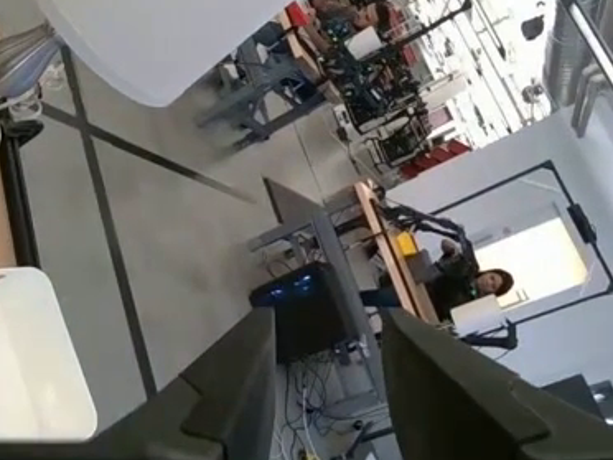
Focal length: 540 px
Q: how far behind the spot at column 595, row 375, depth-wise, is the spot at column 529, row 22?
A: 0.95 metres
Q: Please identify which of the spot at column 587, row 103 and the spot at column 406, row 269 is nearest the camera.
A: the spot at column 406, row 269
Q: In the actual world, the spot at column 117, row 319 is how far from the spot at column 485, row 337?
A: 1.94 metres
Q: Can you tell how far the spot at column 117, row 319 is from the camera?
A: 1.94 metres
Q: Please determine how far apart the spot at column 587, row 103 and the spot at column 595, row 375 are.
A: 1.96 metres
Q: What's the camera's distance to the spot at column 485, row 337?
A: 2.91 metres
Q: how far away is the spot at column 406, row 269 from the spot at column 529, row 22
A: 2.78 metres
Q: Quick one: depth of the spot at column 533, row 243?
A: 3.34 metres
